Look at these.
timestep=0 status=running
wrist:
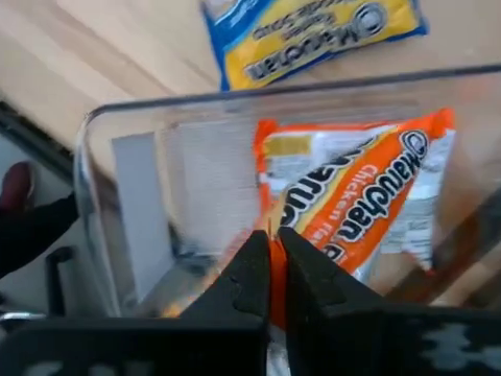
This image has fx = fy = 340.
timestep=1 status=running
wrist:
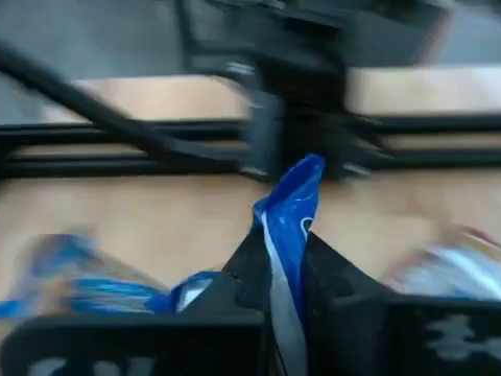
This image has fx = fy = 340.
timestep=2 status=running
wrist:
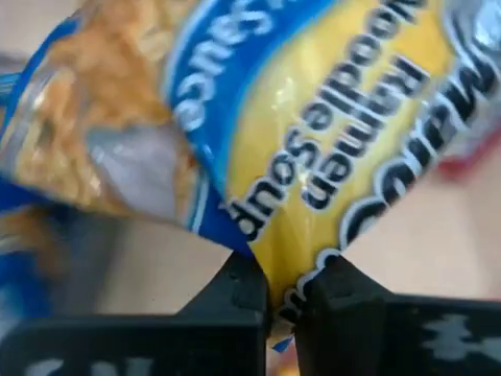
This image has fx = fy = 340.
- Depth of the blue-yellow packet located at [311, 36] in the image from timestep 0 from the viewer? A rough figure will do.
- It's 9 inches away.
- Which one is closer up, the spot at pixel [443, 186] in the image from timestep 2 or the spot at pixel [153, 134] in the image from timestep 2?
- The spot at pixel [153, 134] in the image from timestep 2, I think.
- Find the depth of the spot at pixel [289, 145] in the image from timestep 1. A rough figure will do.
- It's 14 inches away.
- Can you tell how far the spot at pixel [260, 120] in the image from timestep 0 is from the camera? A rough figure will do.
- The camera is 10 inches from the spot at pixel [260, 120] in the image from timestep 0.
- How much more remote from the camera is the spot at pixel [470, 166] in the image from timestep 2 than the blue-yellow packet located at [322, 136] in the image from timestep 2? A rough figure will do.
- 7 inches, approximately.
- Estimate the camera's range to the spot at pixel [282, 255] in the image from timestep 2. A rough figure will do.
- The depth is 3 inches.
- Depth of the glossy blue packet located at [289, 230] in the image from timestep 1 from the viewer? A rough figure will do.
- 4 inches from the camera.
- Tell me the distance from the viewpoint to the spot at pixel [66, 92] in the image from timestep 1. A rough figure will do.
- Close to 11 inches.
